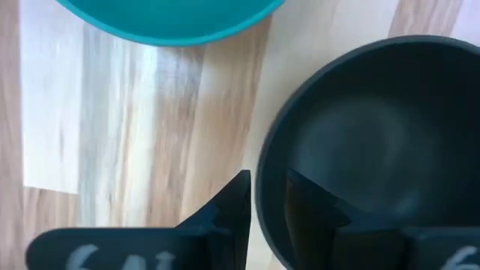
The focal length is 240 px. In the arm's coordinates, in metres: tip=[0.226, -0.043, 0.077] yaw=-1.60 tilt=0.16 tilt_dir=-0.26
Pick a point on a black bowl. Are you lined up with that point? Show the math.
Black bowl: at (376, 128)
Going straight down, the gripper lands at: (251, 139)
Error right in the image: about 0.089 m
Error up in the image: about 0.013 m
Image right, in the arm's axes = (cos(yaw), sin(yaw)) = (cos(-1.60), sin(-1.60)) = (-0.029, -1.000)
Image up, in the arm's axes = (-sin(yaw), cos(yaw)) = (1.000, -0.029)
Move = error right * image right + error up * image up = 0.089 * (-0.029, -1.000) + 0.013 * (1.000, -0.029) = (0.010, -0.089) m
Target = tip + move = (0.226, -0.043) + (0.010, -0.089) = (0.236, -0.132) m
Length of the move = sqrt(0.010^2 + (-0.089)^2) = 0.090 m
Lined up (within 0.02 m)? 0.090 >= 0.02, so no
